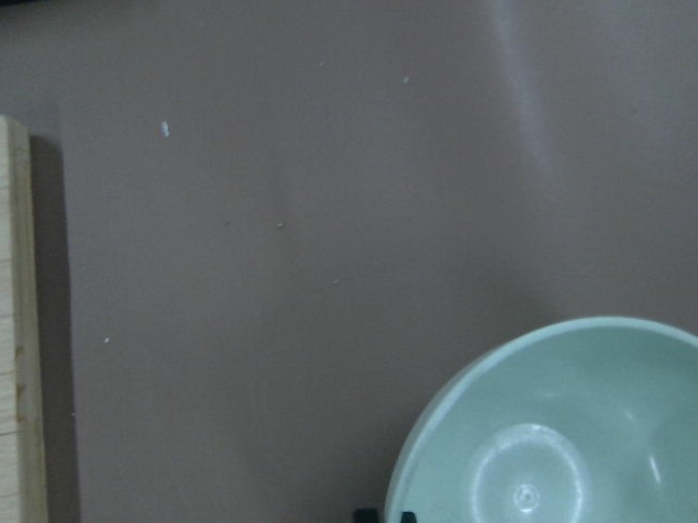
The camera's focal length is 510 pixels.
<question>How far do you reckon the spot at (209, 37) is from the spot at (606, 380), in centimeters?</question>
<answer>Estimated: 22.4 cm.</answer>
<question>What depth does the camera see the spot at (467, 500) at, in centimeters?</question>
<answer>Around 18.9 cm.</answer>
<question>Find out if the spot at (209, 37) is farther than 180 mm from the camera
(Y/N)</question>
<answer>Y</answer>
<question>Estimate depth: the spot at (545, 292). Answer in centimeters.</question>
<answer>Estimated at 21.9 cm.</answer>
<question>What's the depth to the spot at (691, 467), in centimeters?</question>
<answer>Close to 17.4 cm.</answer>
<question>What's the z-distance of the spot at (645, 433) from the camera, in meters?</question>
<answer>Maybe 0.182 m.</answer>
